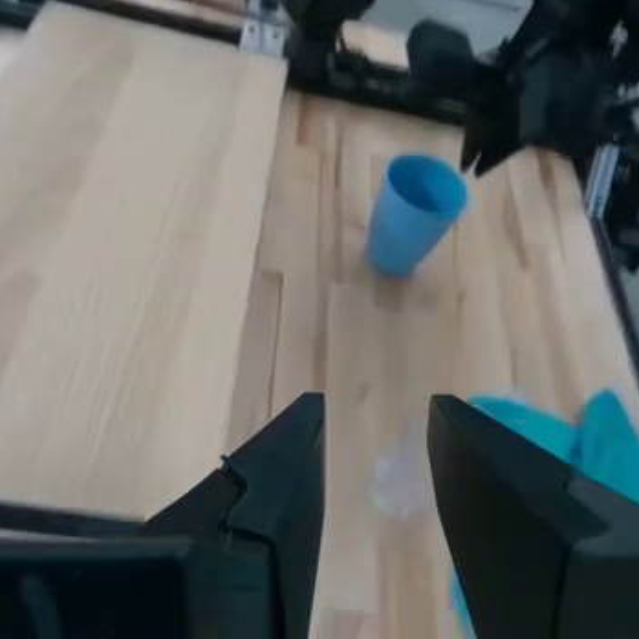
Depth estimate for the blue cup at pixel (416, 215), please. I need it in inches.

20.1 inches

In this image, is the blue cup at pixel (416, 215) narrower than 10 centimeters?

Yes

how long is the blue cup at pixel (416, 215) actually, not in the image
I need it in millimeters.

118 millimeters

